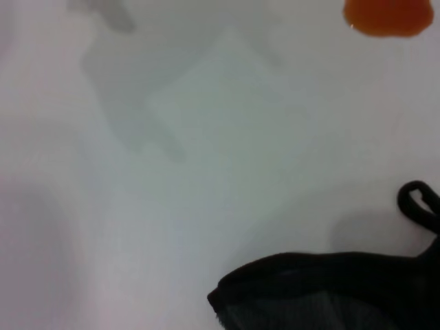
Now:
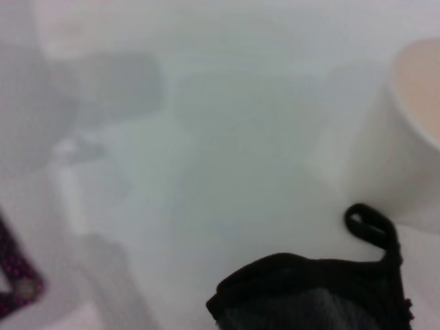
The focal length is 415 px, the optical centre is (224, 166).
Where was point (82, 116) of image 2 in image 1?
out of view
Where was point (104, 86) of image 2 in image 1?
out of view
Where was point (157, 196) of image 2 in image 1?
out of view
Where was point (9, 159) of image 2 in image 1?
out of view
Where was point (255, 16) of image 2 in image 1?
out of view
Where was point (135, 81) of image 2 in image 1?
out of view
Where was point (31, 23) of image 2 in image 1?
out of view
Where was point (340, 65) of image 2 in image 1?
out of view
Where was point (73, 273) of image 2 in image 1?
out of view
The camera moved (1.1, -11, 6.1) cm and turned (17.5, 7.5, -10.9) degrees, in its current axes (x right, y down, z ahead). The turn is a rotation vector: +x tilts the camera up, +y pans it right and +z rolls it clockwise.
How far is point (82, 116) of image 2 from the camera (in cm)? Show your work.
Same point in image 1: out of view, so can't triangulate
Estimated depth ≈ 25.6 cm
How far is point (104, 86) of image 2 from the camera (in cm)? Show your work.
Same point in image 1: out of view, so can't triangulate
Estimated depth ≈ 27.0 cm
